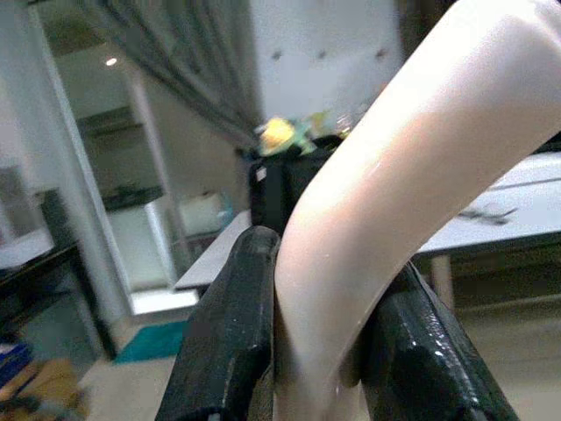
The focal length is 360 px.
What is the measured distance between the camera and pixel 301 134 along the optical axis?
0.749m

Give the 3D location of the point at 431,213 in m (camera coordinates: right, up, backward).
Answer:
(0.026, -0.002, -0.061)

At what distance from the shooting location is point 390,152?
58mm

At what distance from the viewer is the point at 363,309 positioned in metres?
0.064

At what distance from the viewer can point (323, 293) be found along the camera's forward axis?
0.063m

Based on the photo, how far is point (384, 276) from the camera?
0.062 meters

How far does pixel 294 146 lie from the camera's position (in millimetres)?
703

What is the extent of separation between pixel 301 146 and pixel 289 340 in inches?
25.98

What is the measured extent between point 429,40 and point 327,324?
0.054m

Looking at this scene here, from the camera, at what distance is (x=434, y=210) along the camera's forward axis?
0.200 feet

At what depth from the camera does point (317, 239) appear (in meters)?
0.062

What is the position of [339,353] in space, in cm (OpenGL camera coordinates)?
(1.1, -2.8, -6.7)

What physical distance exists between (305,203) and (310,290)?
0.054ft

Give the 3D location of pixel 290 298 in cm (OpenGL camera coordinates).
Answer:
(0.2, -1.7, -6.4)

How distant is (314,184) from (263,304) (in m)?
0.025

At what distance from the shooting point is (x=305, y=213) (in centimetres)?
6.6

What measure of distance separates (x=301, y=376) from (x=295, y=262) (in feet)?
0.075
